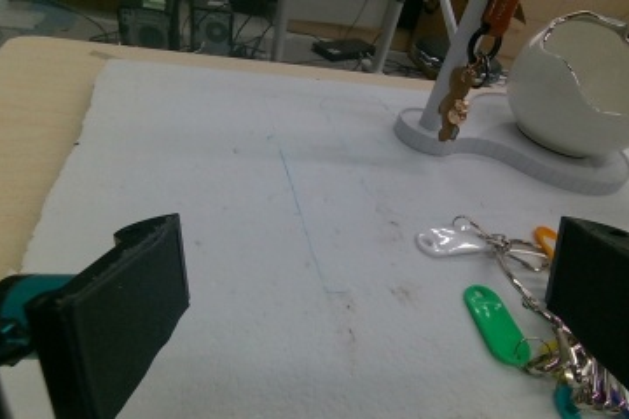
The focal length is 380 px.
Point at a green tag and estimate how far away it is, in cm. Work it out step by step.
Position in the image: (507, 344)
Edges: (473, 287), (519, 365)
Apparent size = √((519 - 473)² + (365 - 287)²) = 91 px
Physical size ≈ 4.7 cm
Distance = focal length × physical size / apparent size = 380 × 4.7 / 91 = 19.6 cm
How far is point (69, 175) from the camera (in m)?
0.219
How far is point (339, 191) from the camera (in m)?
0.263
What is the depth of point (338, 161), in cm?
29.0
